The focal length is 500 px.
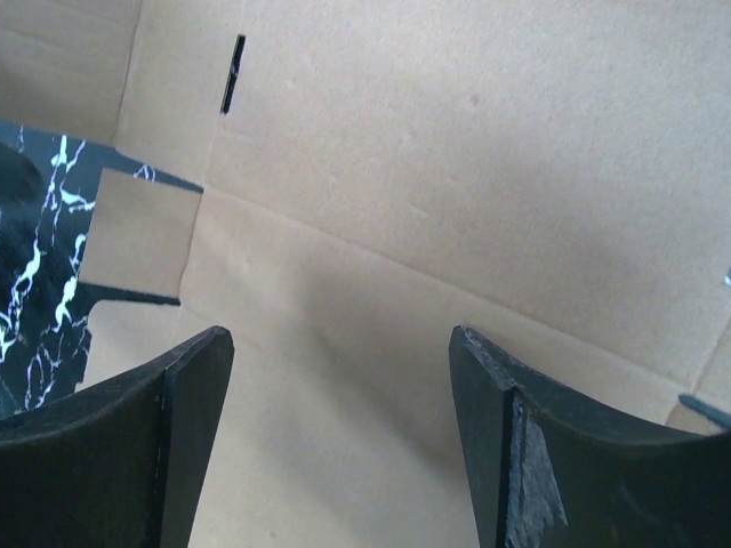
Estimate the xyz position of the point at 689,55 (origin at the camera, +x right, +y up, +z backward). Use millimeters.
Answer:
(81, 55, -124)

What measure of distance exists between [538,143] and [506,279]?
4.0cm

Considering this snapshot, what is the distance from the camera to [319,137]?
0.175 m

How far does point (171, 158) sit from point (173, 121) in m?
0.015

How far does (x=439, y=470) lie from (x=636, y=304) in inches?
3.15

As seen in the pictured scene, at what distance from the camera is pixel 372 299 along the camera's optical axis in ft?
0.554

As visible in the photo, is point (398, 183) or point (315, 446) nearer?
point (398, 183)

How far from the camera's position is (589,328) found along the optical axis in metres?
0.138

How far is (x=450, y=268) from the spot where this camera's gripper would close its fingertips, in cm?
4.1

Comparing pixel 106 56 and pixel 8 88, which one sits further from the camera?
pixel 106 56

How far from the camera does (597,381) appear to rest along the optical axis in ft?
0.453

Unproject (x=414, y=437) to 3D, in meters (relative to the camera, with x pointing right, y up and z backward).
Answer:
(0.016, -0.055, -0.165)

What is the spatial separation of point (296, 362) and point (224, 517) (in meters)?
0.081

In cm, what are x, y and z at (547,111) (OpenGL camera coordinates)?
(5.1, 4.6, -14.0)

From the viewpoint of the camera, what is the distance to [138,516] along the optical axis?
8.7 cm

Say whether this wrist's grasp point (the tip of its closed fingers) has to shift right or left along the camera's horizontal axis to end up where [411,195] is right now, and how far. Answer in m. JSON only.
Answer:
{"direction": "right", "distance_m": 0.023}

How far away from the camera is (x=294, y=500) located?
0.190 metres

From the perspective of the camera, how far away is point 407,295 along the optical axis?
163 mm

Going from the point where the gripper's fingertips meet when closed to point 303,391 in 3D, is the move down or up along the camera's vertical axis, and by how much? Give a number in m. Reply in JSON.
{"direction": "down", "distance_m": 0.025}

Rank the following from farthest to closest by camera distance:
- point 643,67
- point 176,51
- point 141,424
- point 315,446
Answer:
point 176,51 > point 315,446 > point 643,67 > point 141,424

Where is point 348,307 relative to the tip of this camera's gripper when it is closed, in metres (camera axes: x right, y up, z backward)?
(0.003, 0.007, -0.025)

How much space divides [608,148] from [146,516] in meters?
0.139

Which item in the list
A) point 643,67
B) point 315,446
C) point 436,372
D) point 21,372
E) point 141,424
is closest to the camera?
point 141,424

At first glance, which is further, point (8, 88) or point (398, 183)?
point (8, 88)

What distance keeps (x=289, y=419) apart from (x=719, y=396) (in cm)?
13.7

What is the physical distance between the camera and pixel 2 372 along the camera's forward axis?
0.944 ft

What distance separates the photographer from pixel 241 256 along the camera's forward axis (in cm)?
19.4
